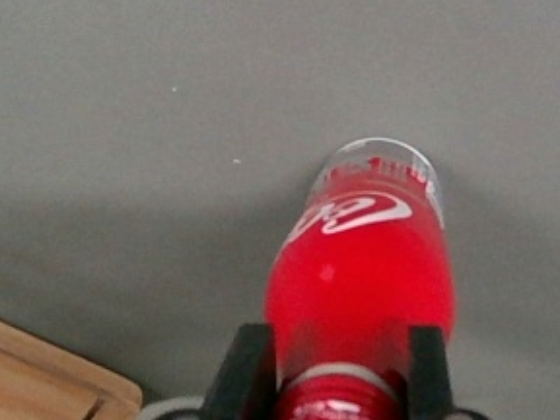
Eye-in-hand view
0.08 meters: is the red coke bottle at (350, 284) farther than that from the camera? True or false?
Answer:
true
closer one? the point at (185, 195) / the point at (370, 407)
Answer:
the point at (370, 407)
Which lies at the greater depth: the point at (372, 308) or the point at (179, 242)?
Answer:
the point at (179, 242)
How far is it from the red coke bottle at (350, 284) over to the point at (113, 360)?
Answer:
roughly 0.202 meters
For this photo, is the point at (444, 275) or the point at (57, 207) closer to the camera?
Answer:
the point at (444, 275)
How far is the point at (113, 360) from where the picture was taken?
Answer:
roughly 0.350 meters
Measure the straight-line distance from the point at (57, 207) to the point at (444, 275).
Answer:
roughly 0.195 meters
